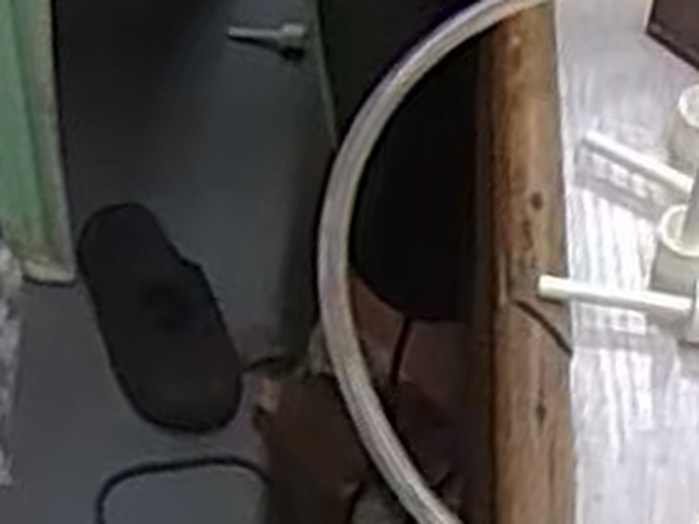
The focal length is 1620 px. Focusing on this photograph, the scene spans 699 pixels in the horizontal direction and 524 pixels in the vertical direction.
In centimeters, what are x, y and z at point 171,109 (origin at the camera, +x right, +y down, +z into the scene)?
(-17.0, -14.6, 155.7)

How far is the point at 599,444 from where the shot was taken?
0.454 metres

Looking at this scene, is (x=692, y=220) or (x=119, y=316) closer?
(x=692, y=220)

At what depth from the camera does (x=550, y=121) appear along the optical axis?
0.524 meters

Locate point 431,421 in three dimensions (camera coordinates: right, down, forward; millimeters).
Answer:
(61, 118, 1194)

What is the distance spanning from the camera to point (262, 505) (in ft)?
4.105

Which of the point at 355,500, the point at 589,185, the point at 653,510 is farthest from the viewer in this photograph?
the point at 355,500

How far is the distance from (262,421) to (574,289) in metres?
0.810

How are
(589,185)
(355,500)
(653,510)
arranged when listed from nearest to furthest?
(653,510) < (589,185) < (355,500)

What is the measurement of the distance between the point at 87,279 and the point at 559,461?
944 millimetres

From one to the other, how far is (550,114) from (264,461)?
0.772m

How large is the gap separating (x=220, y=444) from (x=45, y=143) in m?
0.273

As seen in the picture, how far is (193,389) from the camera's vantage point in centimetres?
128.1

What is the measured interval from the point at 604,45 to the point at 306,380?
72.4 cm

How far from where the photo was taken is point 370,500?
120.7 cm

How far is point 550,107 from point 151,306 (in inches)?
31.59

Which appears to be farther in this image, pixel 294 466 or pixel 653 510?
pixel 294 466

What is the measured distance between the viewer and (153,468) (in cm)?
127.9

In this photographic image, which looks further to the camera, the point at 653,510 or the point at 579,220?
the point at 579,220

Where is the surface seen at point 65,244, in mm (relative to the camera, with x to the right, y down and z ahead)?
(-240, -14, 1376)

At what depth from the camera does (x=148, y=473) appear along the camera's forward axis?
4.197 feet

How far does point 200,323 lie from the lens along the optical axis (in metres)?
1.280

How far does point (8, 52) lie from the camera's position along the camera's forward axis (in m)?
1.234
